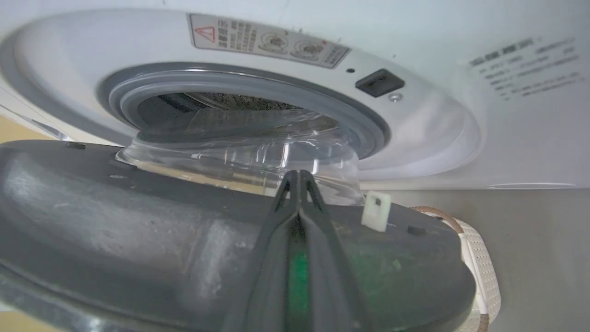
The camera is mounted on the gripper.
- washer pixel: x=438, y=115
